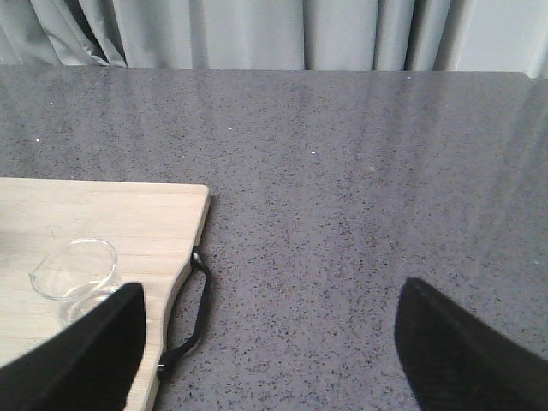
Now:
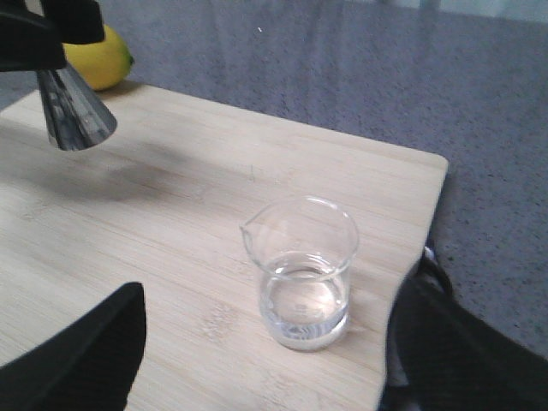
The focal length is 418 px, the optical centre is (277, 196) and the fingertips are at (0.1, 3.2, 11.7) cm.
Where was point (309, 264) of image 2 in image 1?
[99, 287]
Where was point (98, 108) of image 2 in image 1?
out of view
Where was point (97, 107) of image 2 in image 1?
out of view
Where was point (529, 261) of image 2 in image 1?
[265, 243]
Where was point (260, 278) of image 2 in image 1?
[60, 309]
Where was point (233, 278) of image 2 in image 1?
[41, 318]
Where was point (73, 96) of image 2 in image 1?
out of view
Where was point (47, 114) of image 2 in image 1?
out of view
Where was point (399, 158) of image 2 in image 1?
[173, 193]
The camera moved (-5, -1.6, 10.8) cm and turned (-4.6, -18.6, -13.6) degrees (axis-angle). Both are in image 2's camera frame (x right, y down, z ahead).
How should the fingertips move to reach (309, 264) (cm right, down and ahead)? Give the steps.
Match in image 1: (99, 287)
Lens distortion: small
Corrected for the turn = (99, 287) rotated by (4.6, 18.6, 13.6) degrees = (234, 222)
Parallax in x = 234 − 309 = -75 px
Pixels from centre = 234 − 277 = -43 px
Depth = (focal length × move right − pixels from centre × move ahead) / parallax = (418 × (-5) − (-43) × 10.8) / (-75) = (-2090 − (-464.4)) / (-75) = -1625.6 / (-75) = 21.7 cm
Right of the camera = (x − centre x) × depth / focal length = (309 − 277) × 21.7 / 418 = 1.7 cm
Down from the camera = (y − centre y) × depth / focal length = (264 − 196) × 21.7 / 418 = 3.5 cm
Offset = (right, down, depth) − fingertips = (1.7, 3.5, 21.7) − (0.1, 3.2, 11.7) = (1.6, 0.3, 10.0) cm
Would closing now pinch that exact spot? no
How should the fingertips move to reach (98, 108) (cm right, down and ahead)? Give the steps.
Match in image 1: out of view, so can't triangulate
Estimated depth ≈ 25.1 cm
Right of the camera ≈ -10.6 cm
Down from the camera ≈ -5.2 cm
Offset = (right, down, depth) − fingertips = (-10.6, -5.2, 25.1) − (0.1, 3.2, 11.7) = (-10.7, -8.4, 13.4) cm
Would closing now pinch that exact spot? no
